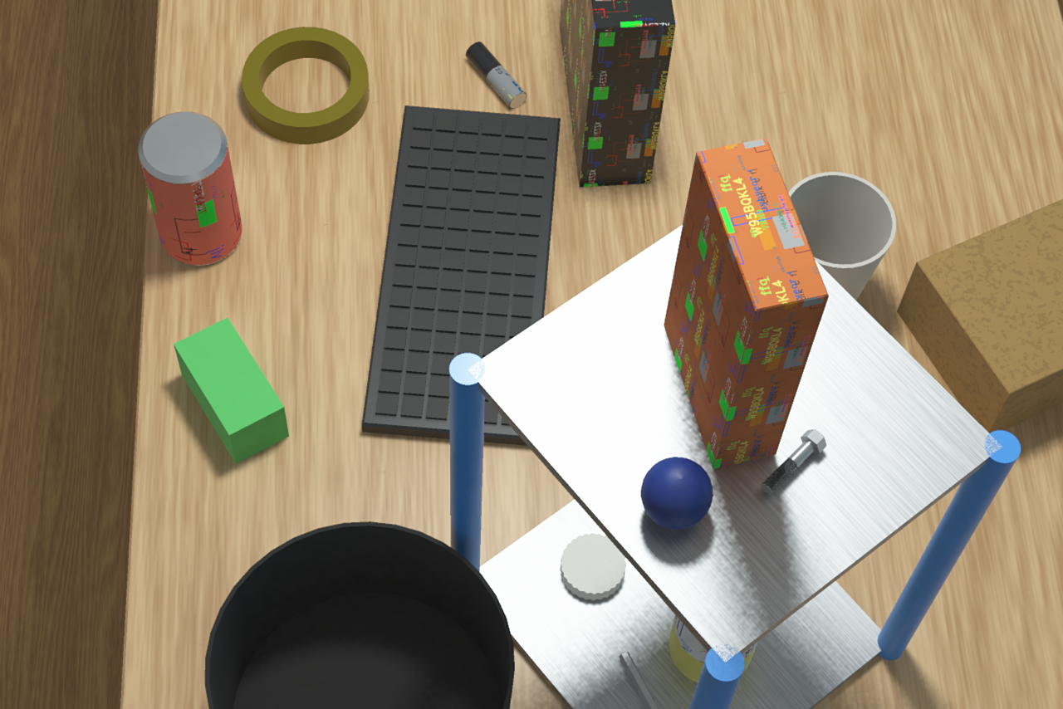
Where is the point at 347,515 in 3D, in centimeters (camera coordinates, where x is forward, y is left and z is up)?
(138.9, 13.6, -11.9)

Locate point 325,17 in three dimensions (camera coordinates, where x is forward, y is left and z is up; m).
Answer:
(1.618, 0.178, 0.291)

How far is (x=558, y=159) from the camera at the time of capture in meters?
1.553

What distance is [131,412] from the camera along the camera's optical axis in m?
2.478

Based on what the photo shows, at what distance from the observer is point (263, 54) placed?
1.566m

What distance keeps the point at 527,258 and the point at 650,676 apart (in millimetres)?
353

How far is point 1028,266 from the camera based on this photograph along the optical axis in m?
1.428

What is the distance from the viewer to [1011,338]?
4.581 feet

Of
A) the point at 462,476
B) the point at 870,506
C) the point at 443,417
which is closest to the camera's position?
the point at 870,506

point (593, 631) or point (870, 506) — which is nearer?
point (870, 506)

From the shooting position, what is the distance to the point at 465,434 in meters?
1.135

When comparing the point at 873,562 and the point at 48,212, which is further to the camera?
the point at 48,212

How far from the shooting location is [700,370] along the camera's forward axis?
1039 mm

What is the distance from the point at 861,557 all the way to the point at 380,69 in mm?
728

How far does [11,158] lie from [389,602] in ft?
5.035

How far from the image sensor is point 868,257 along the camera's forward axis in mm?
1450

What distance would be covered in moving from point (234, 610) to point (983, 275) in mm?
613

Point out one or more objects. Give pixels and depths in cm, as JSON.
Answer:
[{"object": "cap", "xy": [592, 566], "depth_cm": 135.2}, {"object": "box", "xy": [742, 302], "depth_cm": 92.7}]
